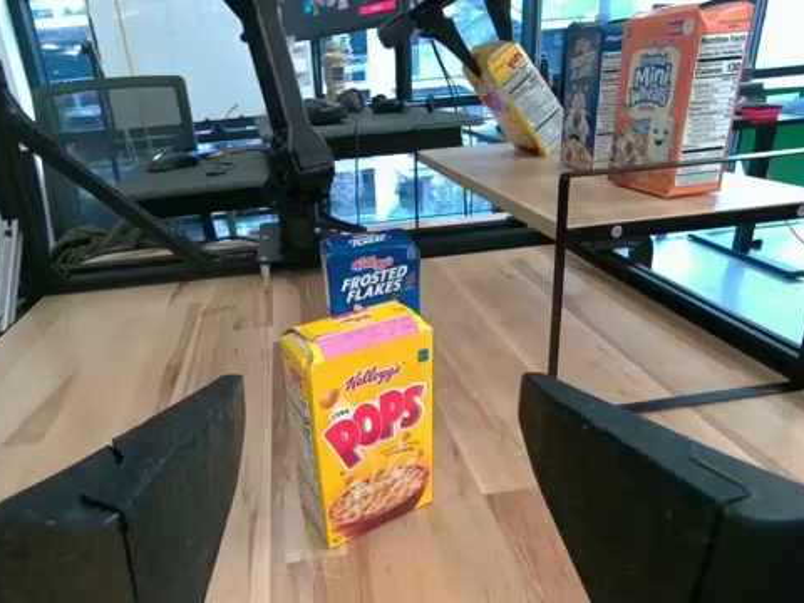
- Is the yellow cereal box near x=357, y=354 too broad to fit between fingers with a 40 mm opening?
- Yes.
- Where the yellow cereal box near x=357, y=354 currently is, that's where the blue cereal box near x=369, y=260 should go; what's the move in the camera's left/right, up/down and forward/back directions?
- Left 15 mm / down 59 mm / back 153 mm.
